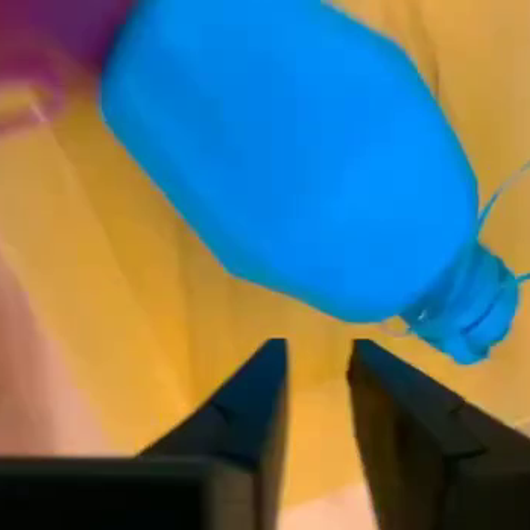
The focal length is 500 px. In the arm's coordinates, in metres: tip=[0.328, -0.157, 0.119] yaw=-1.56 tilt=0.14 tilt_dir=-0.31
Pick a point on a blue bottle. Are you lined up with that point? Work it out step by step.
Blue bottle: at (295, 173)
Going straight down, the gripper lands at: (282, 254)
Gap right in the picture: about -0.002 m
Gap up in the picture: about 0.040 m
Picture right, in the arm's axes = (cos(yaw), sin(yaw)) = (cos(-1.56), sin(-1.56)) = (0.011, -1.000)
Picture up, in the arm's axes = (-sin(yaw), cos(yaw)) = (1.000, 0.011)
Move = gap right * picture right + gap up * picture up = -0.002 * (0.011, -1.000) + 0.040 * (1.000, 0.011) = (0.040, 0.002) m
Target = tip + move = (0.328, -0.157) + (0.040, 0.002) = (0.368, -0.155) m
Distance to move = sqrt(0.040^2 + 0.002^2) = 0.040 m
Lined up (within 0.02 m)? 0.040 >= 0.02, so no
